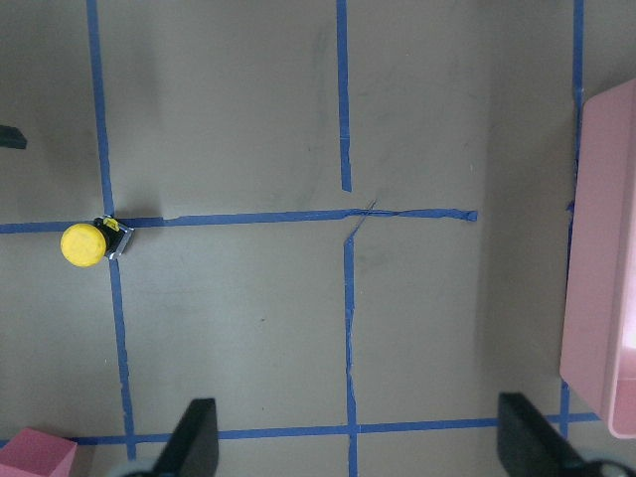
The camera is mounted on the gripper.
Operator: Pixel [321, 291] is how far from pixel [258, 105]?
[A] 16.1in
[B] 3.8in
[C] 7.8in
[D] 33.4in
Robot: C
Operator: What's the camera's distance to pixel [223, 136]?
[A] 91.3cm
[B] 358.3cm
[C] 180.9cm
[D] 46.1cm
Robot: D
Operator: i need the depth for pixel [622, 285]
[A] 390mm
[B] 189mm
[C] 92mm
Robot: A
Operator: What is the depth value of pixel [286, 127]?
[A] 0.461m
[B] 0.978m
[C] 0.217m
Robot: A
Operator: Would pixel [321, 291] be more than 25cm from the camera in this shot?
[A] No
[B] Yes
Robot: B
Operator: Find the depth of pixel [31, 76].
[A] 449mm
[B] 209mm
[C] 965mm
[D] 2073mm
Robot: A
